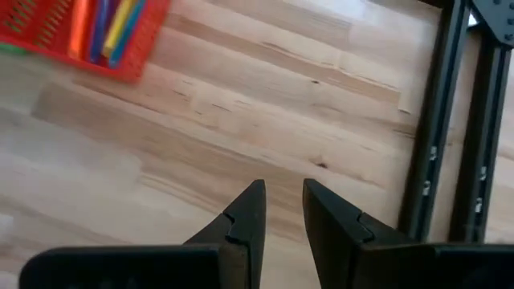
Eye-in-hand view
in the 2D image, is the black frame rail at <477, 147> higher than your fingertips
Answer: yes
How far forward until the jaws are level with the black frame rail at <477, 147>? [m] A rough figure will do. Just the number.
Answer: 0.16
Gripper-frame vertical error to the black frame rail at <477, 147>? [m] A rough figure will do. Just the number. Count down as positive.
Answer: 0.04
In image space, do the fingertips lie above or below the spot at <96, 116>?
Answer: below
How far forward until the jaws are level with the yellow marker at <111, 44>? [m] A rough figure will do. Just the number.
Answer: 0.18
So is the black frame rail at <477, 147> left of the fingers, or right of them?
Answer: right
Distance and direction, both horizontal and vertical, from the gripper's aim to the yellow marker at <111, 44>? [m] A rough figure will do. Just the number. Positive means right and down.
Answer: -0.16, -0.06
